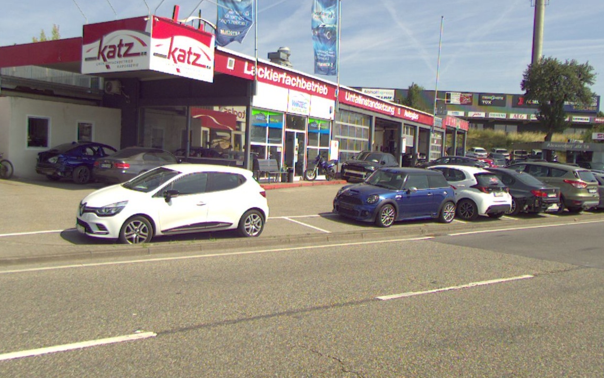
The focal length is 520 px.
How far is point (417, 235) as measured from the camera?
483 inches

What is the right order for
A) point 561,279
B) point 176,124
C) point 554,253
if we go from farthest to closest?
point 176,124, point 554,253, point 561,279

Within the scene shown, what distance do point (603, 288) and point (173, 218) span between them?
22.7 feet

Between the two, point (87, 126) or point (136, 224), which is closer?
point (136, 224)

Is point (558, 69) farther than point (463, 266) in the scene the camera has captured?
Yes

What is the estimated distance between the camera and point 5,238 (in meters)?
8.68

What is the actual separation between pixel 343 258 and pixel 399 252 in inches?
51.8

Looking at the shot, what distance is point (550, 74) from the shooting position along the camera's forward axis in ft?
262

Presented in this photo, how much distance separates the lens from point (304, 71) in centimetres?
2312

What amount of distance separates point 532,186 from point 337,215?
685 cm

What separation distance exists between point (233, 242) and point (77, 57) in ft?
32.1

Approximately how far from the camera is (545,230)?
13.9 m

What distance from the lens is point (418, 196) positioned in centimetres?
1474

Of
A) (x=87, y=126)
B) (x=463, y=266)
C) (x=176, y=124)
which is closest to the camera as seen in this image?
(x=463, y=266)

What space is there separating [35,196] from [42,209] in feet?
6.46

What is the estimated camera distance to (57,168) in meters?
17.3

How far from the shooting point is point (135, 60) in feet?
48.1

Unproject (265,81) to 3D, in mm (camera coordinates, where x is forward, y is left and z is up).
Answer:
(20405, 1470, 4064)

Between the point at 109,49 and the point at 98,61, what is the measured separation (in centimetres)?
61

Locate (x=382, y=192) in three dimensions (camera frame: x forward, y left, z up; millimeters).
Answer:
(13942, -2044, -74)

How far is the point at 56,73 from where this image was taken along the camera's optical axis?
20.7 m

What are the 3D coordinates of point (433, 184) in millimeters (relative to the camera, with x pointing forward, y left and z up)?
(15225, -3626, 124)

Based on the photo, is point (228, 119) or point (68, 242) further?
point (228, 119)
